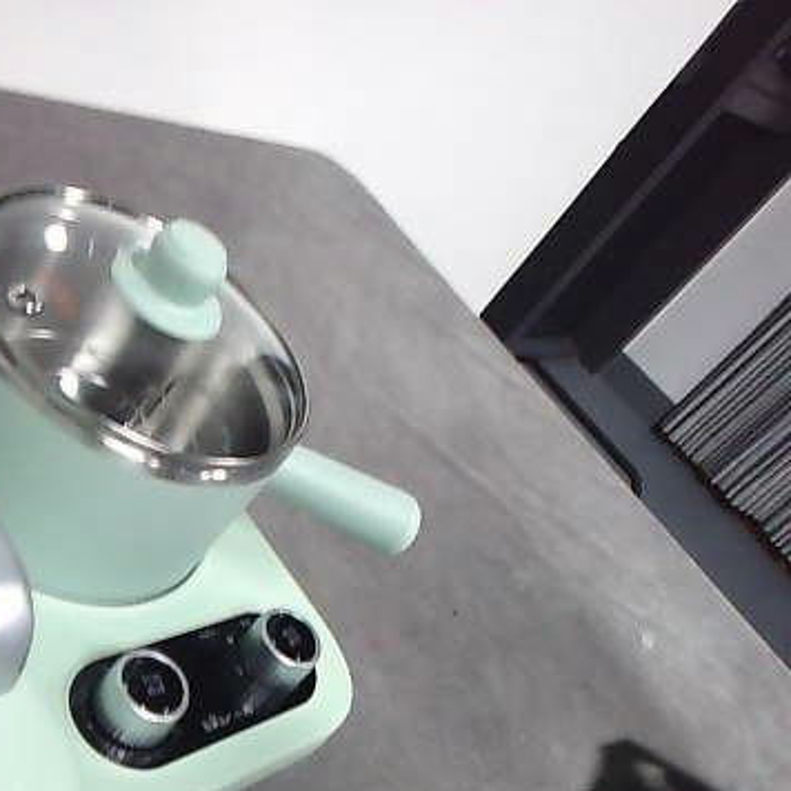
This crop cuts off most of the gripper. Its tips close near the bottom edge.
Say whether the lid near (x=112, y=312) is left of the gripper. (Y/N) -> Y
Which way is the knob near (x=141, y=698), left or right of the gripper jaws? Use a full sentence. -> Measured against the claw, the knob near (x=141, y=698) lies left.
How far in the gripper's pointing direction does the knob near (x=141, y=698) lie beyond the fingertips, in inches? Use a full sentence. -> The knob near (x=141, y=698) lies ahead of the gripper tips, along the gripper axis, by 9.1 in.
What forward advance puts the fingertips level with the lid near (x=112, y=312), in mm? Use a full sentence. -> Counting only the direction the gripper points, the lid near (x=112, y=312) is ahead of the jaw tips by 302 mm.
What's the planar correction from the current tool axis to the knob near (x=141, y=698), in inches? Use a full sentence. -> In the tool frame, pointing the fingers straight at the knob near (x=141, y=698) calls for a shift of 2.0 in left and 4.8 in down.
